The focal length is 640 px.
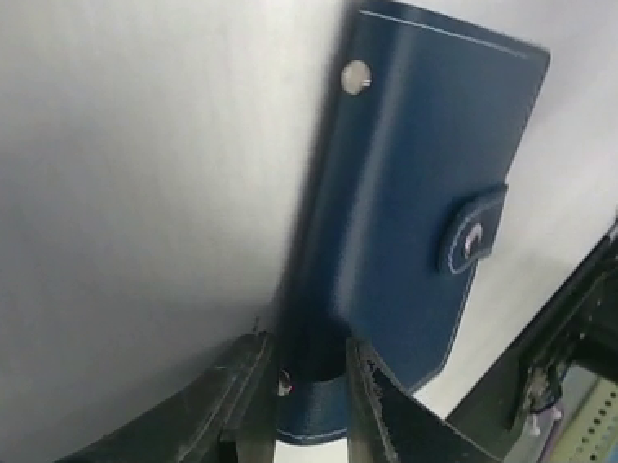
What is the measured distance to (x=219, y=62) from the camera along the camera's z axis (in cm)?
11.0

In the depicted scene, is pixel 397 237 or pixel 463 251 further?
pixel 463 251

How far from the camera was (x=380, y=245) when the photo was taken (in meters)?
0.150

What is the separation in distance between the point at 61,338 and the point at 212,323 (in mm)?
37

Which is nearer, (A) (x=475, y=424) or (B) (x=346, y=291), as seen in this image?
(B) (x=346, y=291)

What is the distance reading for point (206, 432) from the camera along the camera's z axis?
85 millimetres

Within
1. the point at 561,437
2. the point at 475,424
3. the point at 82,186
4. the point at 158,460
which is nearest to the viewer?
the point at 158,460

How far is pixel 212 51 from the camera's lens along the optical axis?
10.8 cm

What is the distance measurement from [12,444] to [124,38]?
0.070 meters

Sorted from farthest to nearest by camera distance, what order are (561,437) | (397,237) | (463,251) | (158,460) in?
(561,437)
(463,251)
(397,237)
(158,460)

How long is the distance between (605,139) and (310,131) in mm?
251

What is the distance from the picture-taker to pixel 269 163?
131 mm

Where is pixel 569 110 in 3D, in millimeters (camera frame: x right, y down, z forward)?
(109, -51, 264)

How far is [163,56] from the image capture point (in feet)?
0.333

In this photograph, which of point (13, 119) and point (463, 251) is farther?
point (463, 251)

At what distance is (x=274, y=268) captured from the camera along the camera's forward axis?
147 mm

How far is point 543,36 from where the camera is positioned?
0.699 feet

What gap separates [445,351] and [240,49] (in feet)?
0.448

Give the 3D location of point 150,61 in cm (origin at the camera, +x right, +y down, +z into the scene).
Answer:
(-2.4, -2.6, 10.0)

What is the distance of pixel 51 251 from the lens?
0.325 ft

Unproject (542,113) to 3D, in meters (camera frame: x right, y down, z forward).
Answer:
(0.088, -0.045, 0.239)

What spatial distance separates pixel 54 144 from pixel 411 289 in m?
0.107

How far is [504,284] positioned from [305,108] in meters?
0.192
